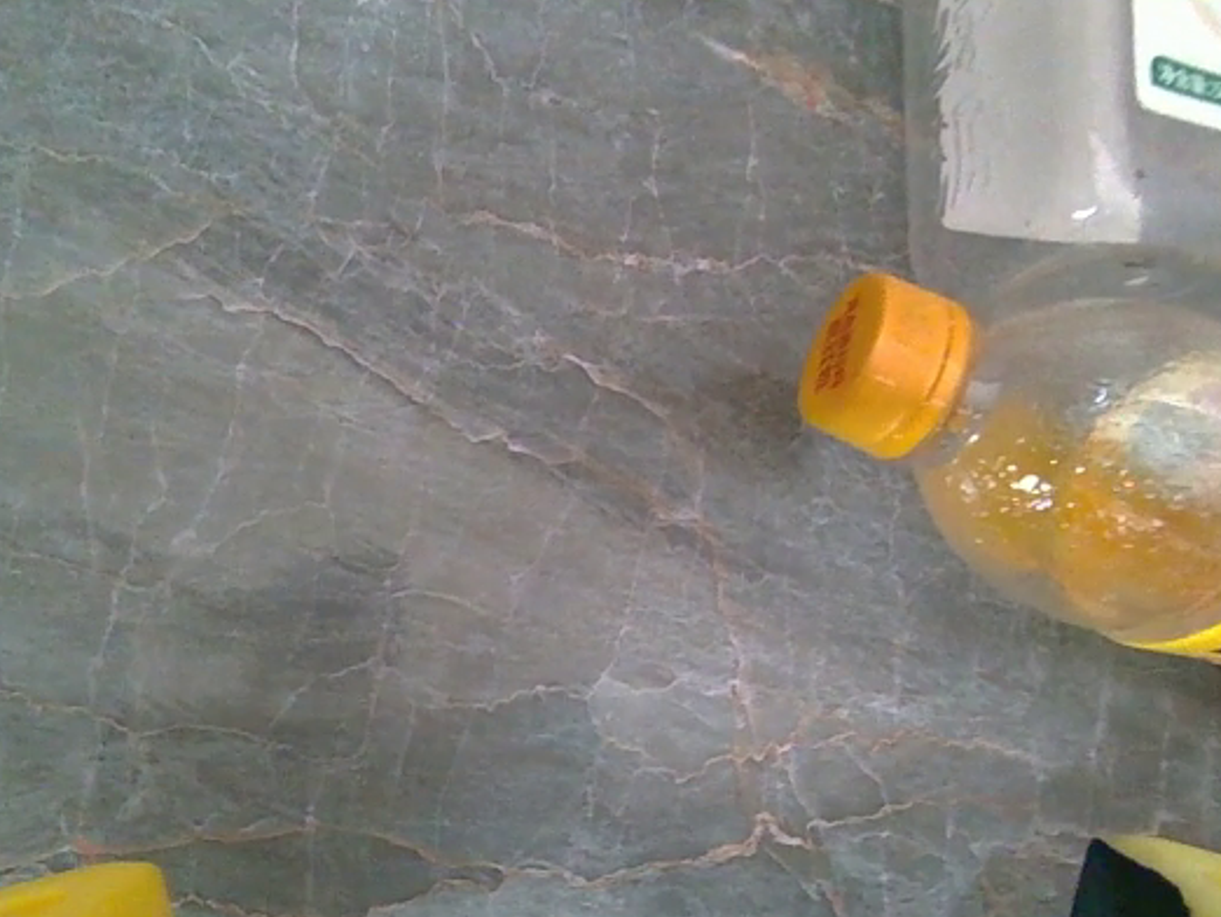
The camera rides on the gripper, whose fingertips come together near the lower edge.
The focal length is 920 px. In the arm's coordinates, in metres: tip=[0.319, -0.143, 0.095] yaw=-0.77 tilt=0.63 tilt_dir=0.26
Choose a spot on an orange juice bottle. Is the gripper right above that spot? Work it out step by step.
Orange juice bottle: pixel (1147, 476)
Spot straight below the gripper: (470, 768)
Gap right in the image ≈ 0.107 m
Gap up in the image ≈ 0.051 m
Image right, in the arm's axes = (cos(yaw), sin(yaw)) = (cos(-0.77), sin(-0.77)) = (0.718, -0.696)
Image up, in the arm's axes = (-sin(yaw), cos(yaw)) = (0.696, 0.718)
Move = gap right × image right + gap up × image up = 0.107 × (0.718, -0.696) + 0.051 × (0.696, 0.718) = (0.112, -0.038) m
New position = tip + move = (0.319, -0.143) + (0.112, -0.038) = (0.431, -0.181) m
Length of the move = √(0.112² + (-0.038)²) = 0.118 m
Lined up (within 0.02 m)? 0.118 ≥ 0.02, so no
